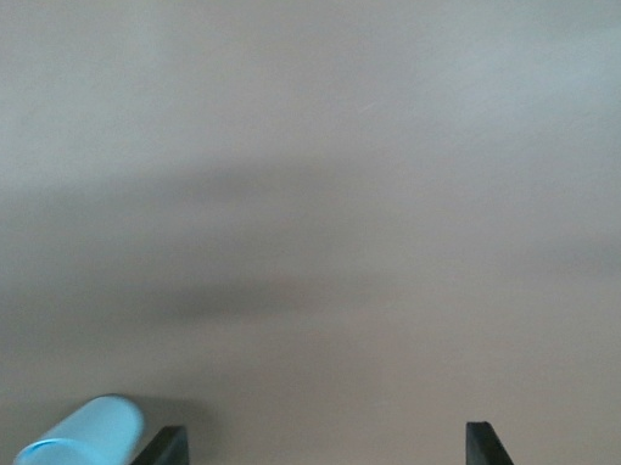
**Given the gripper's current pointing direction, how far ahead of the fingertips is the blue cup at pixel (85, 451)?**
around 20.5 cm

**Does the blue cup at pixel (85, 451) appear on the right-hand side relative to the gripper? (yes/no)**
no

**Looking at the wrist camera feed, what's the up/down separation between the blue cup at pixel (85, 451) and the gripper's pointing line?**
12.2 cm down

